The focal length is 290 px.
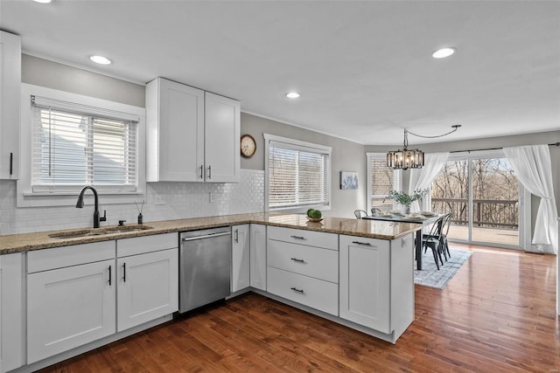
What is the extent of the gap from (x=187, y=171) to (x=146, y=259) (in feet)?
3.45

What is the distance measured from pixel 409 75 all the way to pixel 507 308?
103 inches

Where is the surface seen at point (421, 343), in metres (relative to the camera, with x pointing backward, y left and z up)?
(-2.35, -1.15, -1.28)

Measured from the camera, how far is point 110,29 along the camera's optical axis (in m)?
2.05

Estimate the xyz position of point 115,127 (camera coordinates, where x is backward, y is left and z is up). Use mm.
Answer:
(-2938, 1675, 598)

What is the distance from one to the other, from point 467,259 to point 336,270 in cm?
377

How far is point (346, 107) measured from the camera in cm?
398

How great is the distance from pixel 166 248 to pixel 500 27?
3.11m

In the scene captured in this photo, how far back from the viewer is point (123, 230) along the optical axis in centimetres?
280

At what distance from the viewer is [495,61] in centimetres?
250

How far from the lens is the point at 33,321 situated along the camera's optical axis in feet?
6.36

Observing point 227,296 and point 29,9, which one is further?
point 227,296

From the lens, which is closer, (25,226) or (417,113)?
(25,226)

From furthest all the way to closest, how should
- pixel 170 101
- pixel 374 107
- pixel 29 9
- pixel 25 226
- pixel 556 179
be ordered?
pixel 556 179, pixel 374 107, pixel 170 101, pixel 25 226, pixel 29 9

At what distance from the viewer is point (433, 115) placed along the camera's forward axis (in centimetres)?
437

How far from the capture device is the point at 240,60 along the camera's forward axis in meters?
2.56

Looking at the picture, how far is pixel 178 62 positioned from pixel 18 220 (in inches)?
73.7

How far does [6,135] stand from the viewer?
6.87ft

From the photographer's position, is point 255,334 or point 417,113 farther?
point 417,113

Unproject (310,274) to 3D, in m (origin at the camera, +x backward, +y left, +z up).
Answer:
(-2.83, -0.30, -0.87)

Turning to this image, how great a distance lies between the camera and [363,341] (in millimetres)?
2381

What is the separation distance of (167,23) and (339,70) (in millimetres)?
1540

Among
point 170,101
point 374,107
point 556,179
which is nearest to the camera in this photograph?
point 170,101
